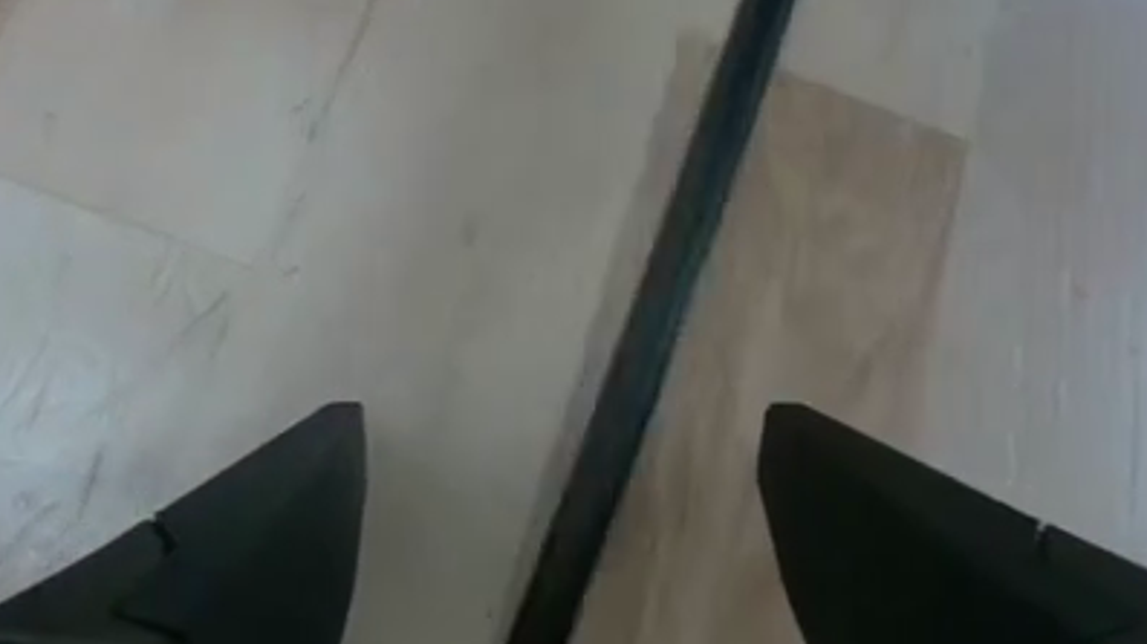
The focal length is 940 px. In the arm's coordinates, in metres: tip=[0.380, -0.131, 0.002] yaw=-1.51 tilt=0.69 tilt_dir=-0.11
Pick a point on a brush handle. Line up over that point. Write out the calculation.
Brush handle: pixel (677, 290)
Going straight down, the gripper lands at: (564, 446)
Gap right in the image ≈ 0.015 m
Gap up in the image ≈ 0.022 m
Image right, in the arm's axes = (cos(yaw), sin(yaw)) = (cos(-1.51), sin(-1.51)) = (0.061, -0.998)
Image up, in the arm's axes = (-sin(yaw), cos(yaw)) = (0.998, 0.061)
Move = gap right × image right + gap up × image up = 0.015 × (0.061, -0.998) + 0.022 × (0.998, 0.061) = (0.023, -0.014) m
Goal = tip + move = (0.380, -0.131) + (0.023, -0.014) = (0.403, -0.145) m
Length of the move = √(0.023² + (-0.014)²) = 0.027 m
Lined up already (within 0.02 m)? 0.027 ≥ 0.02, so no
